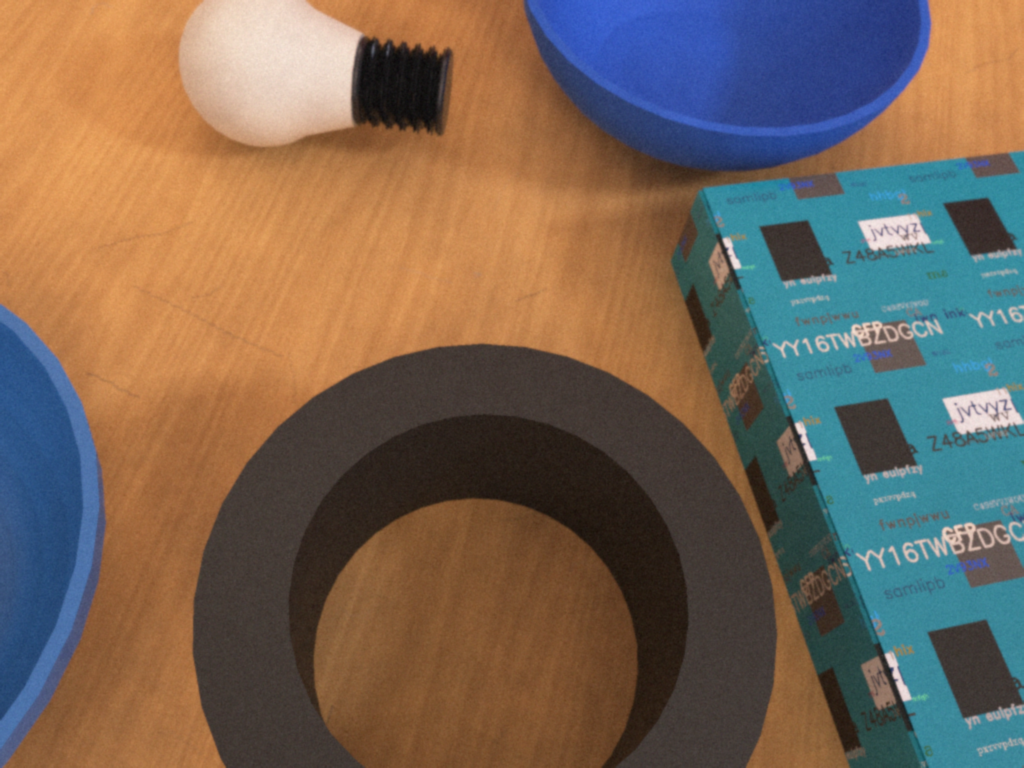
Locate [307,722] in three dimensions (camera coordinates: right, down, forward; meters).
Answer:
(-0.036, 0.059, 0.165)

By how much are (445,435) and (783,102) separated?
0.181 metres

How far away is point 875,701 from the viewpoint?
20.0 centimetres

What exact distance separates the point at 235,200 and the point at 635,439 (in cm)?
14.9

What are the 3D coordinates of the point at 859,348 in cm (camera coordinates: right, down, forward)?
(8.5, -0.9, 23.1)

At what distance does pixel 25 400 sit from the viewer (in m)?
0.216

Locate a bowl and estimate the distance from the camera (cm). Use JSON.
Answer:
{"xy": [731, 72], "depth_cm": 31.5}

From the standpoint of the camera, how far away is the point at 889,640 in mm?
197

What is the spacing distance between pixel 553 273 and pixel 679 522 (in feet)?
0.350

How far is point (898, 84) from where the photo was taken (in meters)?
0.262

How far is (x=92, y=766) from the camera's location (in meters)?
0.203

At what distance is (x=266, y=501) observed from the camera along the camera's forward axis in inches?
7.25

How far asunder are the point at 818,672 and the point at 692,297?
0.345ft

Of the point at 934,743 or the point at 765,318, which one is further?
the point at 765,318

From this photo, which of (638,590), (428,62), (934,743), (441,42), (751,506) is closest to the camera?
(934,743)

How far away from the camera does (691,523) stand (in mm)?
190

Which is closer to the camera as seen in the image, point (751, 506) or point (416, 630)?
point (416, 630)

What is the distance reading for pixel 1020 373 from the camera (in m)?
0.232
